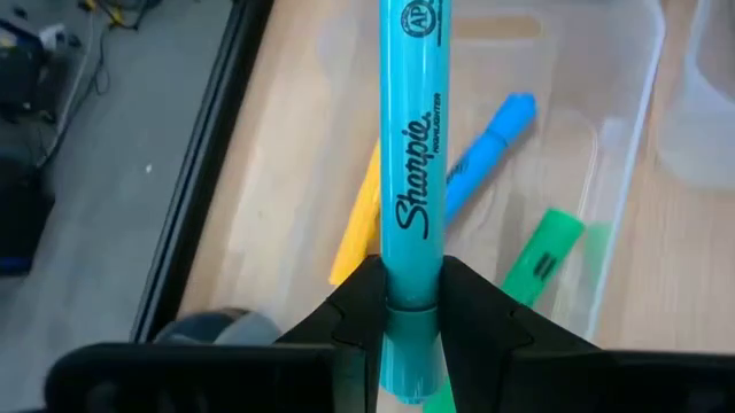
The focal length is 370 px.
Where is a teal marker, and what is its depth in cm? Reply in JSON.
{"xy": [410, 172], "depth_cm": 9.0}
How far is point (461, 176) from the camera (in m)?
0.202
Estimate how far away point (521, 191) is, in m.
0.203
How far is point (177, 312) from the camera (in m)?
0.292
